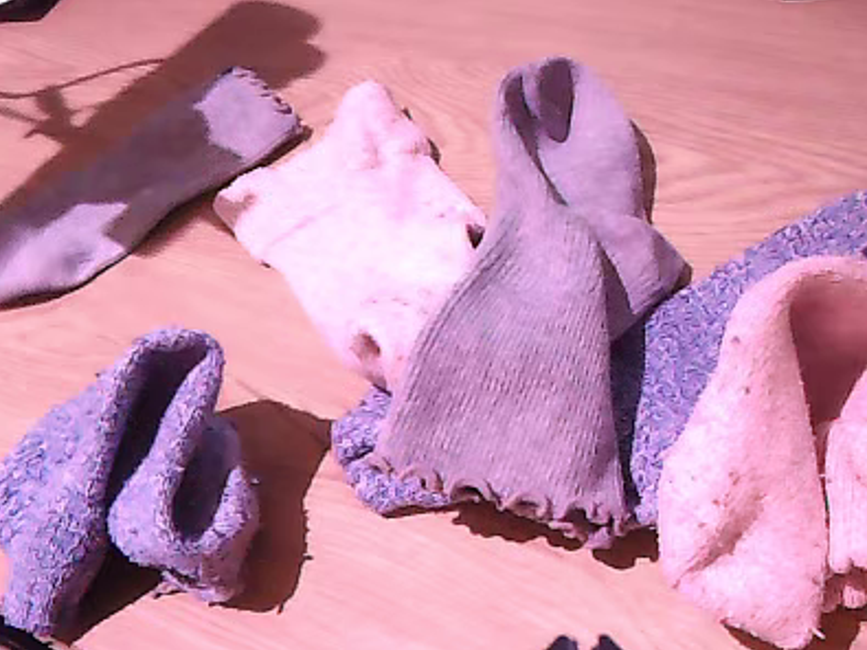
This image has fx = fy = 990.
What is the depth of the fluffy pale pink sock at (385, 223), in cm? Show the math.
True span ~ 8.5 cm
Opposite edges: (299, 295), (445, 175)
Span in pixels = sqrt((445 - 299)**2 + (295 - 175)**2) = 189 px
Depth = focal length * true span / span in pixels = 990 * 8.5 / 189 = 44.5 cm
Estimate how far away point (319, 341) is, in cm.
41.2
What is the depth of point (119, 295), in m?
0.457
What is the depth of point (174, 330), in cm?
33.1
